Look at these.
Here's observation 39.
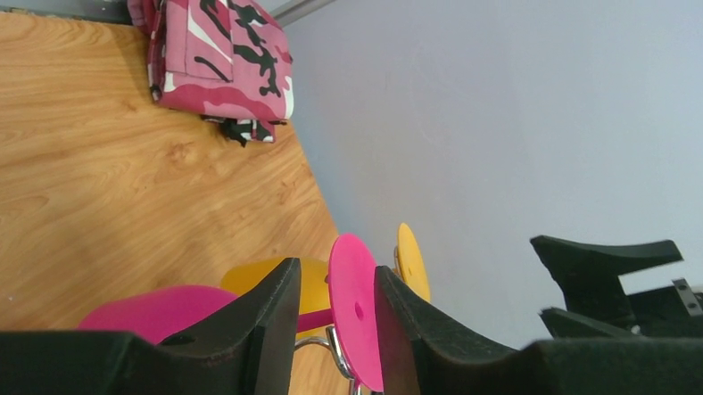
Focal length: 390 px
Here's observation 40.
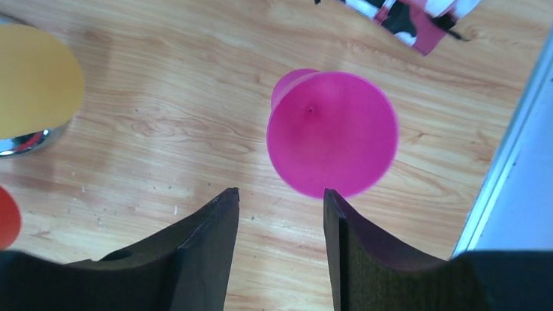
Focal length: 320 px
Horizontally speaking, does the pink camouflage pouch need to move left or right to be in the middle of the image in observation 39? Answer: Right
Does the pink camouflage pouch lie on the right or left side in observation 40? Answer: Right
